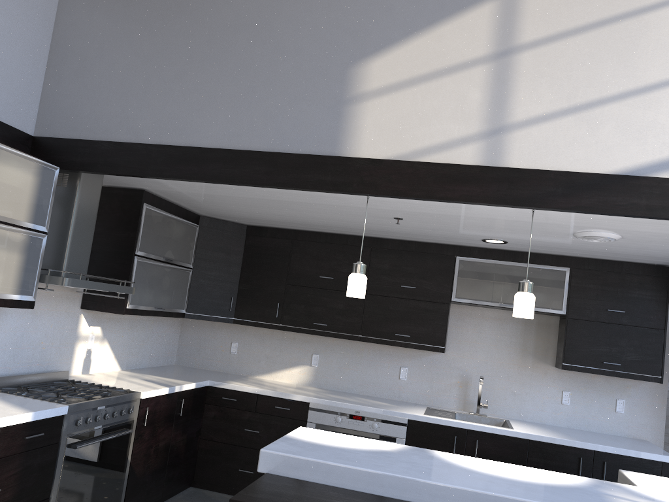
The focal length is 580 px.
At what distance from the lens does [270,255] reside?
5238mm

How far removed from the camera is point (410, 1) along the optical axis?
3.14 m

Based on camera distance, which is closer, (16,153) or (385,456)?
(385,456)

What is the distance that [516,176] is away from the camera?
9.43 ft

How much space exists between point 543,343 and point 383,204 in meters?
2.24

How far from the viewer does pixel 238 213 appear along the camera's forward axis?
476 centimetres

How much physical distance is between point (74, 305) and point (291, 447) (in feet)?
7.72

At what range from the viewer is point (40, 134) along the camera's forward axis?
354 centimetres

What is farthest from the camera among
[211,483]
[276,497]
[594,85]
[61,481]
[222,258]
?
[222,258]

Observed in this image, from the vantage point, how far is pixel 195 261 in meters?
5.05

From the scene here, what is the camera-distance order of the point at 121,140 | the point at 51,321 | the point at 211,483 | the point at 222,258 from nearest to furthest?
the point at 121,140, the point at 51,321, the point at 211,483, the point at 222,258

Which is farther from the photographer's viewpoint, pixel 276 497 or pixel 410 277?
pixel 410 277

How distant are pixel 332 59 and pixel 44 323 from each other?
2535mm

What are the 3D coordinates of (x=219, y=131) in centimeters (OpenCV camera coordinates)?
(-65, -73, 329)

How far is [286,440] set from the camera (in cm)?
265

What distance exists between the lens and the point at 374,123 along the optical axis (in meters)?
3.10

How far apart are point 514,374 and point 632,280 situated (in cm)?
122

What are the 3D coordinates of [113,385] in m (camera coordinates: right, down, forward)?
(-1.52, 0.86, 3.98)

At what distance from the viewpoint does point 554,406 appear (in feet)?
16.0

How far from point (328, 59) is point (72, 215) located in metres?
1.83

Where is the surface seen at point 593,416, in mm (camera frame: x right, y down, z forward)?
(2149, 1294, 4807)

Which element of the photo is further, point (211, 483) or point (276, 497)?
point (211, 483)

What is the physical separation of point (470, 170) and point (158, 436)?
9.37ft
